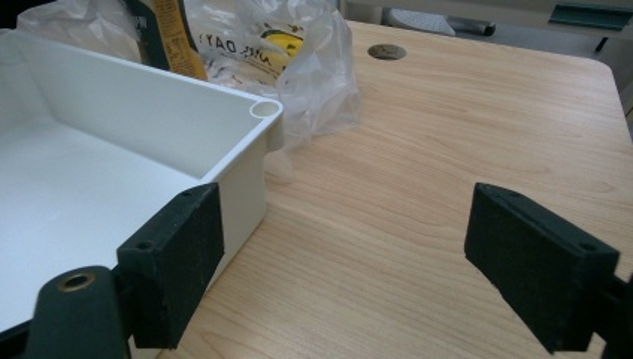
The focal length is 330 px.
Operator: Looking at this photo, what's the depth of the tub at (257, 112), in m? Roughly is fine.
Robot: 0.19
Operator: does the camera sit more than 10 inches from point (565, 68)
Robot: Yes
